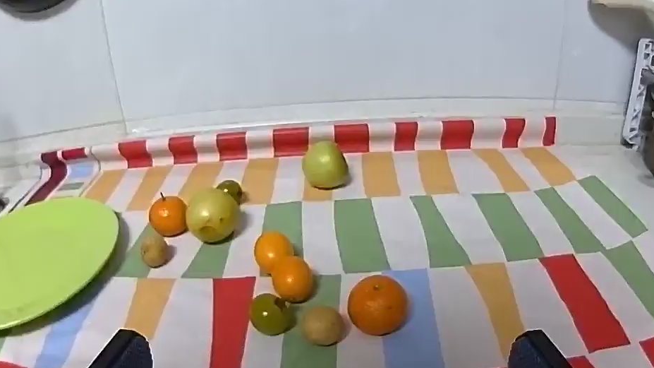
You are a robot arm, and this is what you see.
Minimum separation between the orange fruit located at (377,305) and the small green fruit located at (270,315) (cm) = 4
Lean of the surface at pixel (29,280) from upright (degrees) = 89
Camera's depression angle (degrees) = 29
